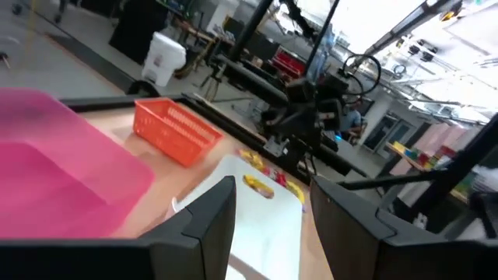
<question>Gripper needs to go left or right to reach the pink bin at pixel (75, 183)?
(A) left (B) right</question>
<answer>(A)</answer>
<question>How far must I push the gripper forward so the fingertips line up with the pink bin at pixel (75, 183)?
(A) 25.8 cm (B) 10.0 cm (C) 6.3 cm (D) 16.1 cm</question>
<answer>(D)</answer>
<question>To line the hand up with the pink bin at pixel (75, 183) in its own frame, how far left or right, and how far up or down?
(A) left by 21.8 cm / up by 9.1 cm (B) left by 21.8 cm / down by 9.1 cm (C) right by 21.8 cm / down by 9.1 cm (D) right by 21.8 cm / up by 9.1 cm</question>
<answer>(B)</answer>
